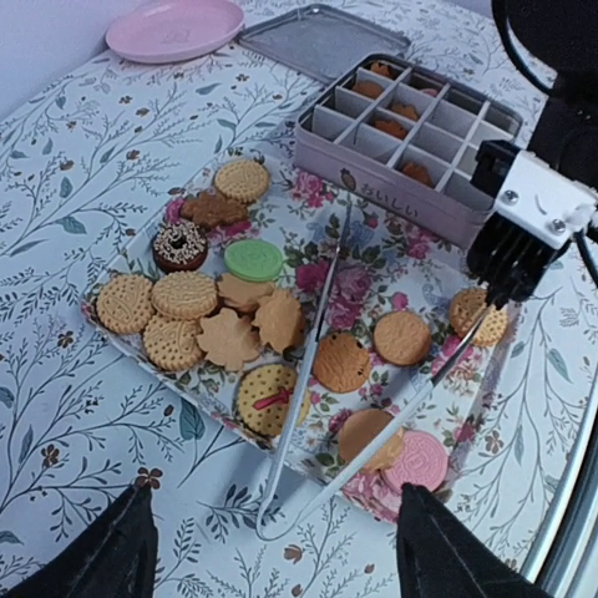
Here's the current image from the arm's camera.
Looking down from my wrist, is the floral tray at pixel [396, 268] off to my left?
No

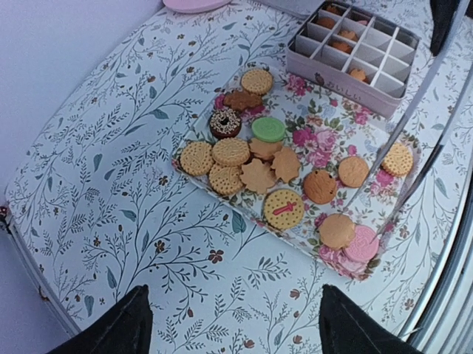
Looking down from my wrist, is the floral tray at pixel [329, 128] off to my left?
No

